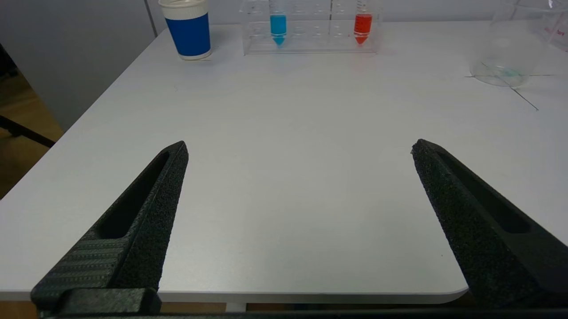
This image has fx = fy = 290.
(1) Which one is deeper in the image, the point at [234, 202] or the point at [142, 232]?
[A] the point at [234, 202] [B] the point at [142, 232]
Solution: [A]
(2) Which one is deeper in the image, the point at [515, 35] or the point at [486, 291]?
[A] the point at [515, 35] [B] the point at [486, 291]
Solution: [A]
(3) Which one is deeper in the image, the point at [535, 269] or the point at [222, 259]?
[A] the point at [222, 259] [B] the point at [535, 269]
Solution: [A]
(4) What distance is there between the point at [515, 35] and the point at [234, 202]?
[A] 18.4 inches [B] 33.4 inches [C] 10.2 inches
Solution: [A]
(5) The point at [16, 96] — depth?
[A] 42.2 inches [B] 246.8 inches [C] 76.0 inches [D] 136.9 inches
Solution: [C]
